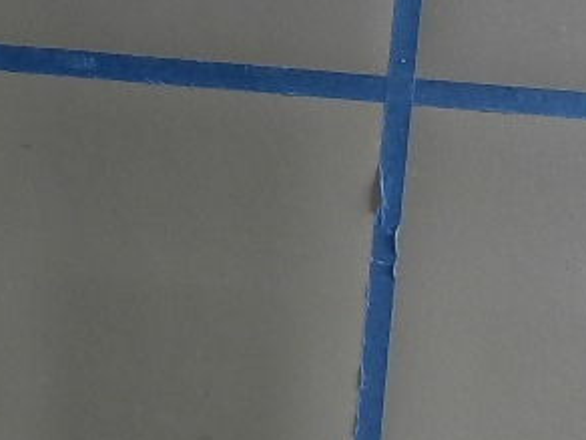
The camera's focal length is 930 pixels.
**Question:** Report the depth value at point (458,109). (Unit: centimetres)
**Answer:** 34.6 centimetres, roughly.

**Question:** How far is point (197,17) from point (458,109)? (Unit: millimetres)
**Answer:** approx 104 millimetres

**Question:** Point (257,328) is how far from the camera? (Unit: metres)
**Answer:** It's about 0.357 metres away.

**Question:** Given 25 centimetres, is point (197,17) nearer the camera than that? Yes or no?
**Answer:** No.

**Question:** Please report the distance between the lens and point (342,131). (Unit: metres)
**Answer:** I'd estimate 0.352 metres.

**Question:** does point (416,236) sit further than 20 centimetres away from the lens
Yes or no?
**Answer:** Yes.

